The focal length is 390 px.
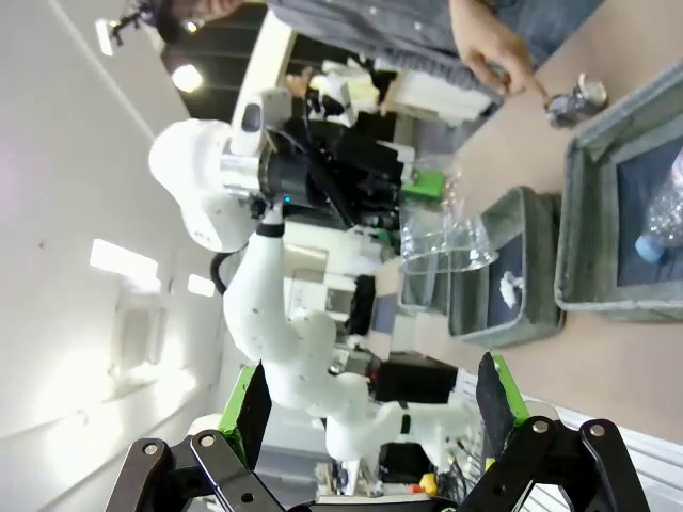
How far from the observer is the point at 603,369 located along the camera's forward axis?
38.7 centimetres

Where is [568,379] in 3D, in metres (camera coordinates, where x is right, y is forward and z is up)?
(0.304, 0.454, -0.155)

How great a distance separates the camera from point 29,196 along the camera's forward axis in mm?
1536

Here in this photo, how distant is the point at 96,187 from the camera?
2.227 metres

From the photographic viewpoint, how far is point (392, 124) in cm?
627.6

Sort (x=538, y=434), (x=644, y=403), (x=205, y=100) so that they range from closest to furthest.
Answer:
(x=538, y=434) < (x=644, y=403) < (x=205, y=100)

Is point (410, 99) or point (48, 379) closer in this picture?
point (48, 379)

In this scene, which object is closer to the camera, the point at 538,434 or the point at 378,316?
the point at 538,434

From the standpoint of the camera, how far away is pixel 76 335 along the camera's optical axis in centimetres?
209.1

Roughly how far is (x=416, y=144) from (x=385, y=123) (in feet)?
3.214

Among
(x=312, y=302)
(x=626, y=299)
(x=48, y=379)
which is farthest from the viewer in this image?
(x=312, y=302)

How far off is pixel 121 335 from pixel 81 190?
4.201ft

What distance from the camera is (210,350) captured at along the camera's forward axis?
592.1 cm

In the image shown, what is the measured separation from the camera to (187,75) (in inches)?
149.72

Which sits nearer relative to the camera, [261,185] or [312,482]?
[261,185]

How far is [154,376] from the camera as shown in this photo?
350.8 cm

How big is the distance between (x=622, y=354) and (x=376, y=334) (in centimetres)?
225.7

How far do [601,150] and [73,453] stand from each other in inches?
115.82

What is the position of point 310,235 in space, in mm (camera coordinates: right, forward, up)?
(-643, 7057, 546)

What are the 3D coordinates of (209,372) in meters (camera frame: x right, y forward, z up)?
(-2.183, 5.853, -1.733)

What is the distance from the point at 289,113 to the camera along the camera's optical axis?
1.304 ft

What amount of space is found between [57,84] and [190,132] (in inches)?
79.48

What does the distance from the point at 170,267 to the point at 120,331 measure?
1.227 metres
